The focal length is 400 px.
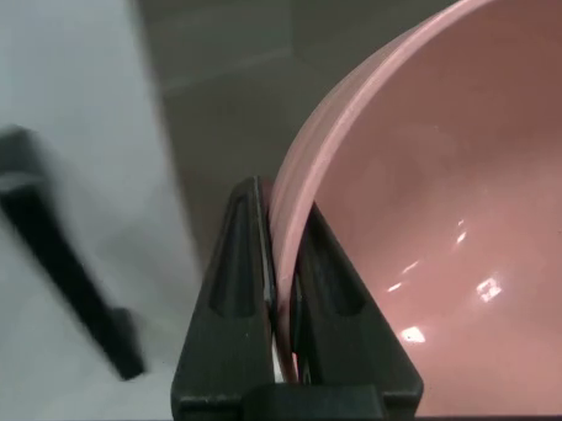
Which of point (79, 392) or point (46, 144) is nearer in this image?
point (46, 144)

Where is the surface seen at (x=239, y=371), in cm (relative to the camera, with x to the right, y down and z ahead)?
(-0.7, 2.7, 6.6)

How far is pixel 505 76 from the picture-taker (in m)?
0.13

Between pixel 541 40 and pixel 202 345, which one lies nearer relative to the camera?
pixel 202 345

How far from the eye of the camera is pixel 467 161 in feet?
0.49

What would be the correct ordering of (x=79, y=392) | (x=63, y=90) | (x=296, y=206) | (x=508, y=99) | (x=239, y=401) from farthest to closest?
1. (x=79, y=392)
2. (x=508, y=99)
3. (x=63, y=90)
4. (x=296, y=206)
5. (x=239, y=401)

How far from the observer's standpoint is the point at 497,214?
0.513ft

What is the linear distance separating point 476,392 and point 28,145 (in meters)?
0.17

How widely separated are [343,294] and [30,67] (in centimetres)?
9.5

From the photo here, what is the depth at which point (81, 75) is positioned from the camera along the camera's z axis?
106mm

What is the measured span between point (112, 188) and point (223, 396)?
0.313 feet

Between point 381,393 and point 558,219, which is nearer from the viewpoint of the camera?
point 381,393

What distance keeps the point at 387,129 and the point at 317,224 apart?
5.2 centimetres

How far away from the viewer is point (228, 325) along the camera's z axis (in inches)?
2.90

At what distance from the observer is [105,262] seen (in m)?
0.15

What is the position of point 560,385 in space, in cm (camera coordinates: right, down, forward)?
(9.3, 5.9, 14.2)

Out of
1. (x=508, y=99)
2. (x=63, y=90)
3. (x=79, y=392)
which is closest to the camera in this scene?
(x=63, y=90)

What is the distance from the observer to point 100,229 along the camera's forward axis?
14.1 centimetres

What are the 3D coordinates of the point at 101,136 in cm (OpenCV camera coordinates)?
(-5.6, -2.3, 12.0)

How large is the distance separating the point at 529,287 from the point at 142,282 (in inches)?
6.04

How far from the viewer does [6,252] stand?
125 mm

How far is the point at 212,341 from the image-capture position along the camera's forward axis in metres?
0.07

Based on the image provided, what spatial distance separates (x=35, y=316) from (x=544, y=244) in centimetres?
19.5
